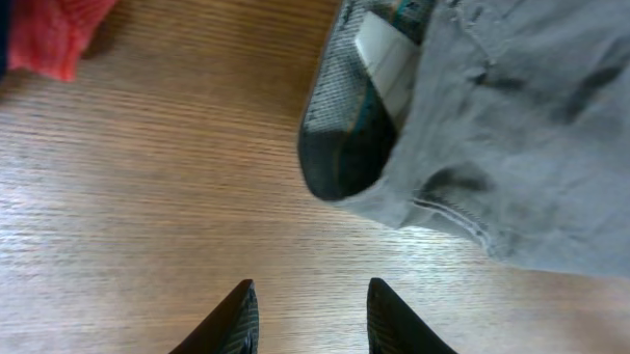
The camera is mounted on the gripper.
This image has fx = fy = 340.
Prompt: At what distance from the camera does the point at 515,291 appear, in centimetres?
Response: 21.8 cm

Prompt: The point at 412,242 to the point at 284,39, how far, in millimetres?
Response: 120 mm

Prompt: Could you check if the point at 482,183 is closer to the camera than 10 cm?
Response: no

